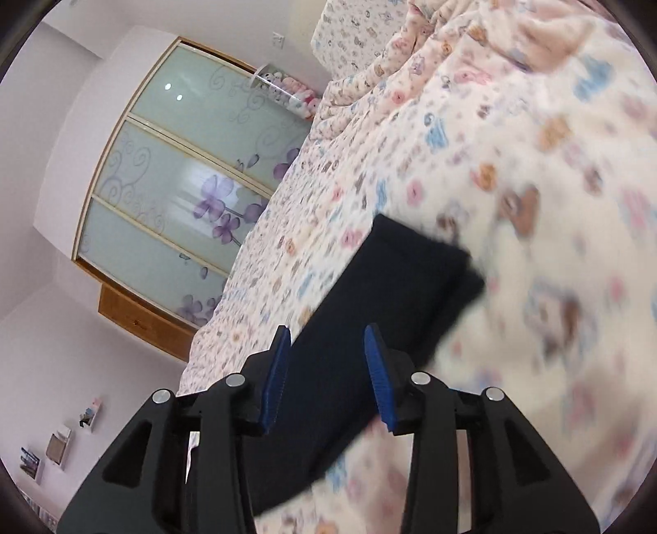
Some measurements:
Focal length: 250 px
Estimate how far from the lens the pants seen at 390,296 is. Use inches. 8.1 inches
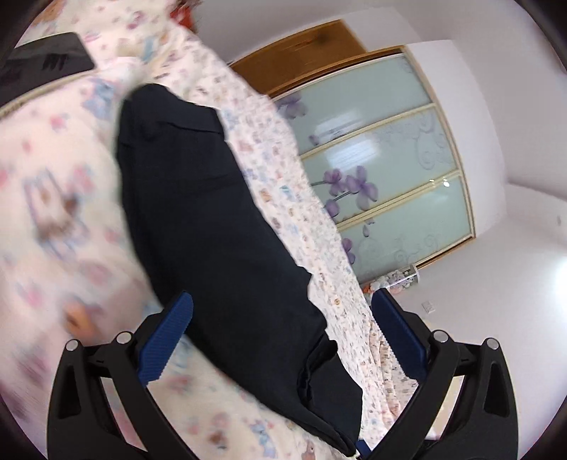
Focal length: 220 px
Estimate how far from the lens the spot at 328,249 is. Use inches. 44.1 inches
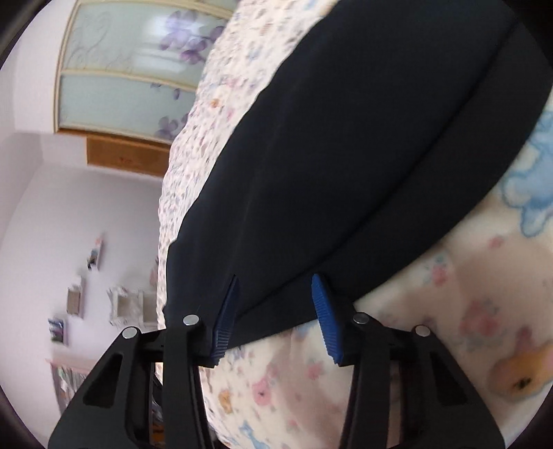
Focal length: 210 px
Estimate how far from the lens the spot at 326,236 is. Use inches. 4.1 inches
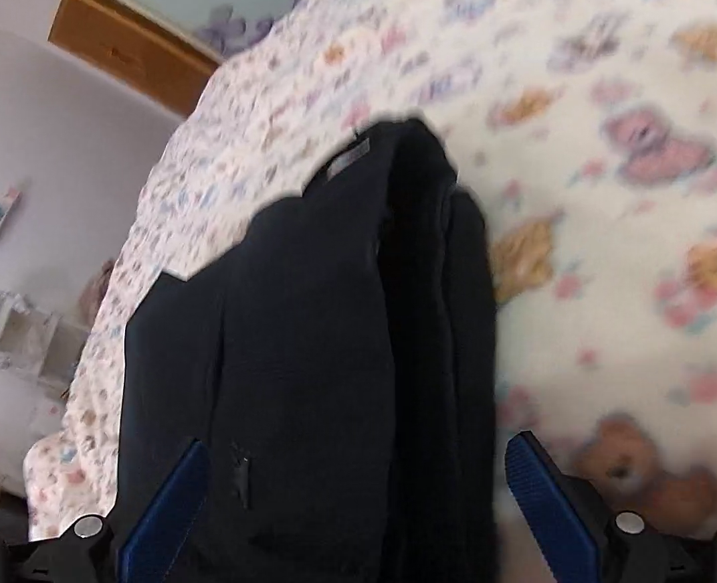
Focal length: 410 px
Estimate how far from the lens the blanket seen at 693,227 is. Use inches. 3.5 inches
